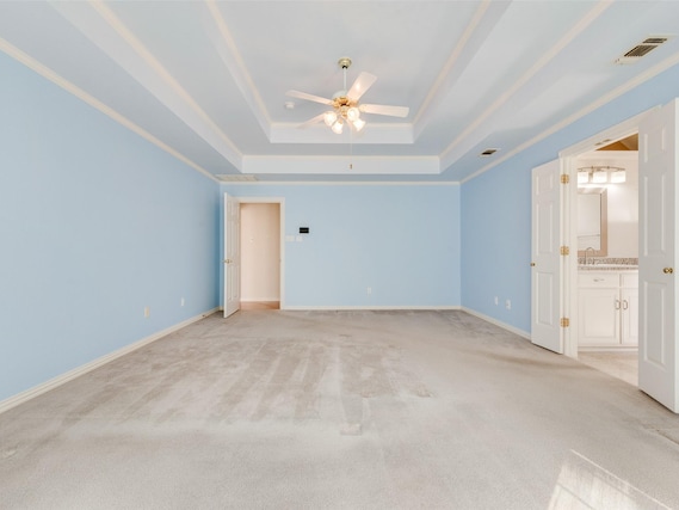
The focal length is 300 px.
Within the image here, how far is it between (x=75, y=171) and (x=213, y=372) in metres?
2.15

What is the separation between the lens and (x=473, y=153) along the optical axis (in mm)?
4280

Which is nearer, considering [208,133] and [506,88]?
[506,88]

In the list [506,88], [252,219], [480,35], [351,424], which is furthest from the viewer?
[252,219]

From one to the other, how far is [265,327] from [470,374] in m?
2.89

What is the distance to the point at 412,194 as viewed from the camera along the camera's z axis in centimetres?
600

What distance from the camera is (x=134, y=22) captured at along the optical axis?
2247mm

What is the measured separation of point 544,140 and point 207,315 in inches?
220

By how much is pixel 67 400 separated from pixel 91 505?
4.32ft

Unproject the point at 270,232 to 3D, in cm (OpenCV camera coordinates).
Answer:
(-166, -55, 733)

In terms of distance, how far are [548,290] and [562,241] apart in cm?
59

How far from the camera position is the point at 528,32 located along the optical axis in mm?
2203

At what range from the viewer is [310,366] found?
2.95 meters

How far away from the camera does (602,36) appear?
6.69 feet

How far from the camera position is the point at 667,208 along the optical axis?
6.96 feet

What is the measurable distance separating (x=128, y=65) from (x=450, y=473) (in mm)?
3518

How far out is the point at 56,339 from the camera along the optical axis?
2509 millimetres

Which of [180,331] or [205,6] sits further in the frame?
[180,331]

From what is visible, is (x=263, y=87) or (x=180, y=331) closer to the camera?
(x=263, y=87)

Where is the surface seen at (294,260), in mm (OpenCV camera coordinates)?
(-891, 113, 6025)

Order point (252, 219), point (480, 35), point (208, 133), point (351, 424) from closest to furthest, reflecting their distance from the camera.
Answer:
point (351, 424)
point (480, 35)
point (208, 133)
point (252, 219)

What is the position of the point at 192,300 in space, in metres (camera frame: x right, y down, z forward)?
(-2.33, 0.72, 4.87)

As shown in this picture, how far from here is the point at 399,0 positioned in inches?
89.9
